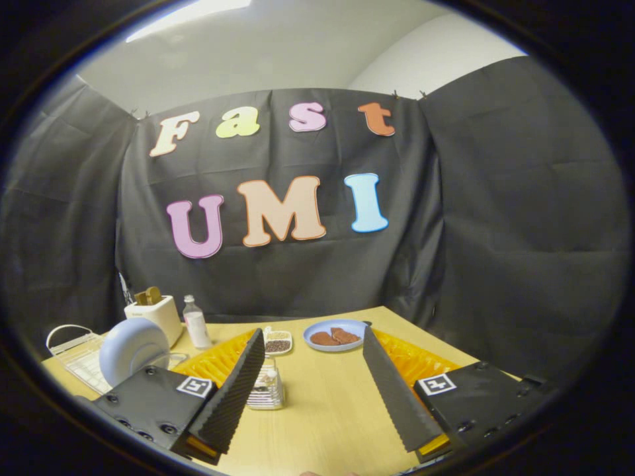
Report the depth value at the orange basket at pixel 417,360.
3.4 inches
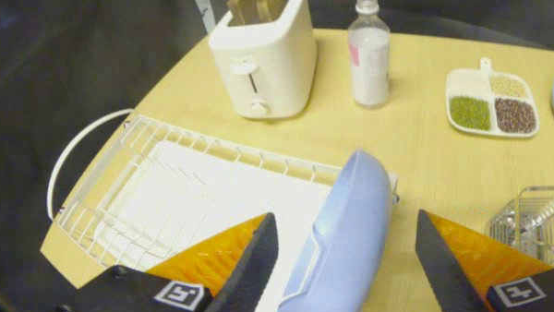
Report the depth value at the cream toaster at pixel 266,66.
15.4 inches
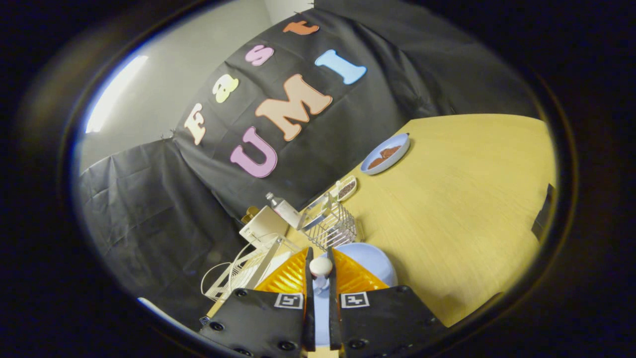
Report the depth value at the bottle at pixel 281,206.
22.6 inches
